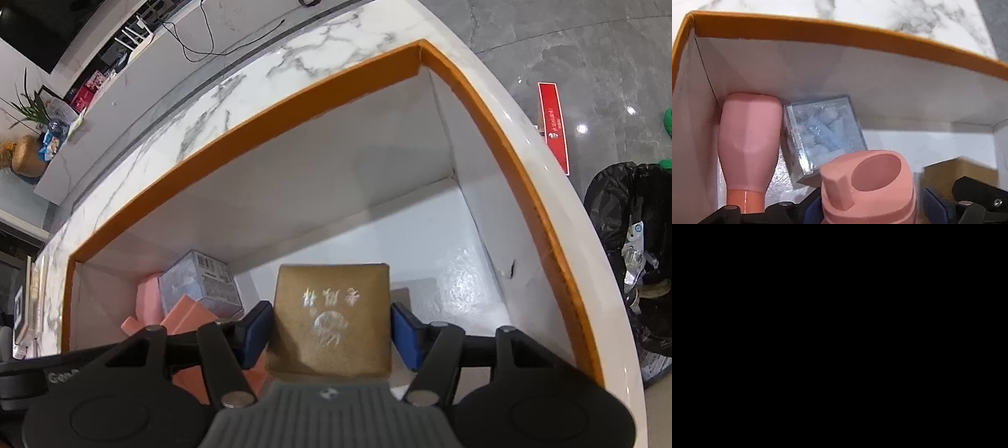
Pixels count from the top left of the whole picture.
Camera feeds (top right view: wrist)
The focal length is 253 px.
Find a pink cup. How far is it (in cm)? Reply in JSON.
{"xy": [871, 204], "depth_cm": 11.1}
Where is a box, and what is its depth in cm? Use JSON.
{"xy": [874, 34], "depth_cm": 11.4}
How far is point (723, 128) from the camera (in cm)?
13.7
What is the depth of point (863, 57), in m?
0.132
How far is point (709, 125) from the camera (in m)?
0.138
